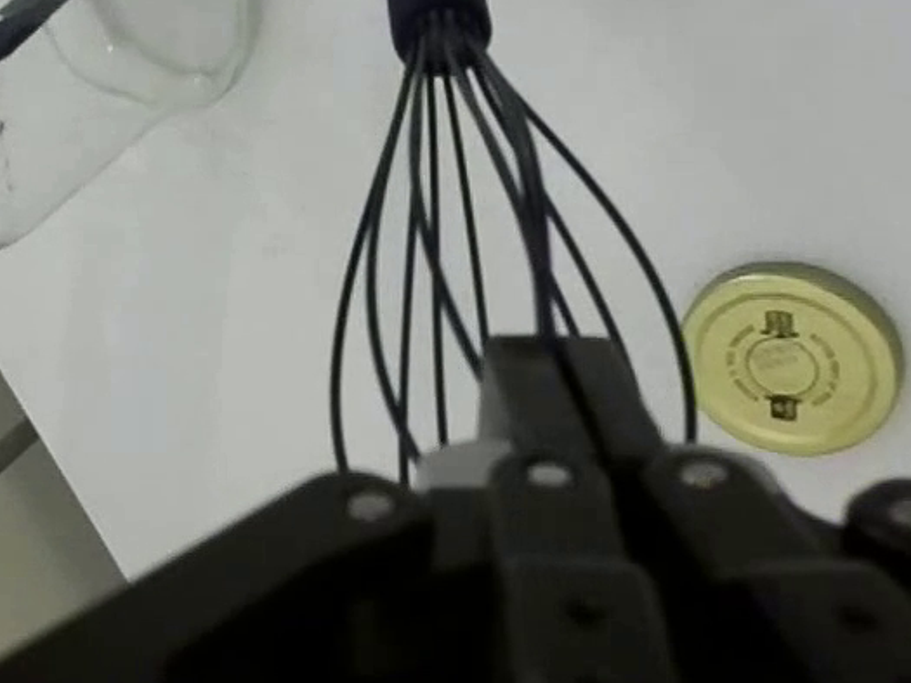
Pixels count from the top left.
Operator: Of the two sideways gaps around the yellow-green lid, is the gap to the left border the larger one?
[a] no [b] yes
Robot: b
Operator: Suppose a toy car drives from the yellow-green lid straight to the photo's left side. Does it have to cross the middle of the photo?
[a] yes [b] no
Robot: a
